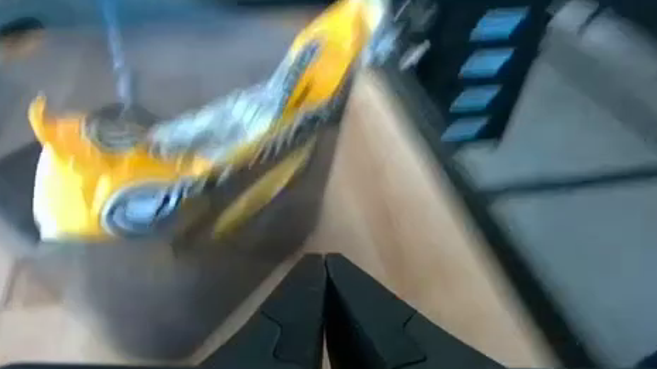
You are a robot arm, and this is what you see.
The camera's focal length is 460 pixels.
Q: What's the distance from my viewpoint to the spot at pixel (105,349)? Answer in a sentence.
A: The camera is 0.172 m from the spot at pixel (105,349).
Q: What's the distance from my viewpoint to the spot at pixel (58,337)? Answer in a sentence.
A: The camera is 0.174 m from the spot at pixel (58,337).
Q: What's the distance from my viewpoint to the spot at pixel (14,235)? Answer in a sentence.
A: The camera is 0.211 m from the spot at pixel (14,235).
Q: What's the distance from my viewpoint to the spot at pixel (464,260)? Answer in a sentence.
A: The camera is 0.221 m from the spot at pixel (464,260).
Q: What's the distance from my viewpoint to the spot at pixel (375,109)? Answer in a sentence.
A: The camera is 0.315 m from the spot at pixel (375,109).
Q: What's the distance from my viewpoint to the spot at pixel (4,279)? Answer in a sentence.
A: The camera is 0.192 m from the spot at pixel (4,279).
Q: Please determine how far apart the spot at pixel (523,255) and the spot at pixel (4,279) are. Answer in a sentence.
A: The distance is about 0.242 m.
